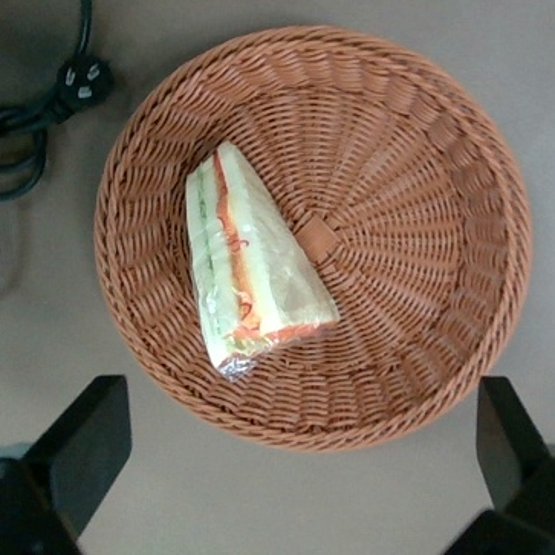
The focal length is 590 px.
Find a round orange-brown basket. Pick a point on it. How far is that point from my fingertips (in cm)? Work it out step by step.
Where the fingertips would meet: at (308, 386), depth: about 16.3 cm
Round orange-brown basket: at (390, 176), depth: about 41.8 cm
Forward = object depth - fingertip depth = 41.8 - 16.3 = 25.5 cm
Right of the fingertips: about 3.9 cm
Down from the fingertips: about -6.6 cm
Total distance = sqrt(forward^2 + right^2 + down^2) = sqrt(25.5^2 + 3.9^2 + (-6.6)^2) = 26.6 cm
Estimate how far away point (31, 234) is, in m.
0.459
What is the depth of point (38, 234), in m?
0.459
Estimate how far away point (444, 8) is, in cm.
41.5
